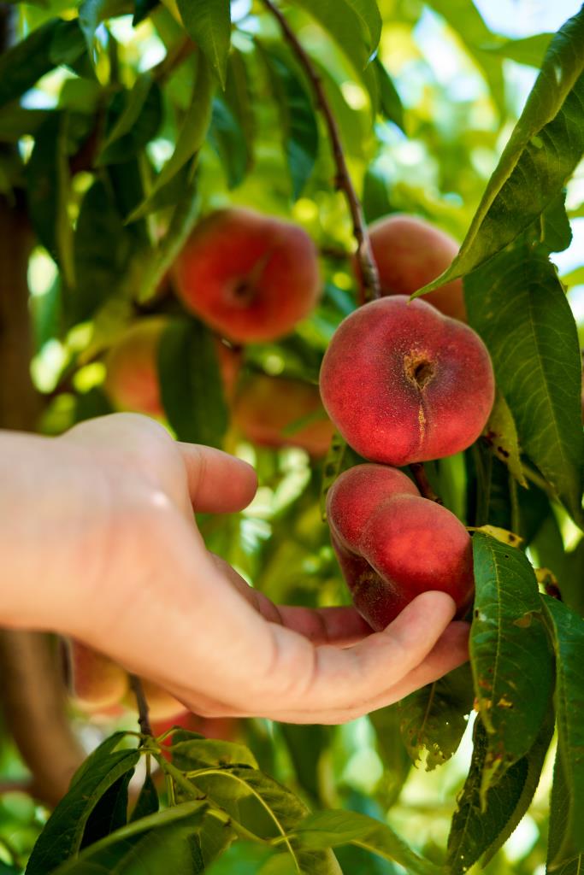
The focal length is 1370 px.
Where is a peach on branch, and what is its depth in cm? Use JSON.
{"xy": [406, 383], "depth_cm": 54.0}
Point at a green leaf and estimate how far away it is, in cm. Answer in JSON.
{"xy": [507, 655], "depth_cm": 46.4}
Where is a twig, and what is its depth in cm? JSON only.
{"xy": [141, 705], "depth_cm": 59.3}
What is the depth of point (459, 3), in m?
0.72
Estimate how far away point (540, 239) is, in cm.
56.6
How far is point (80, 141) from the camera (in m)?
0.79
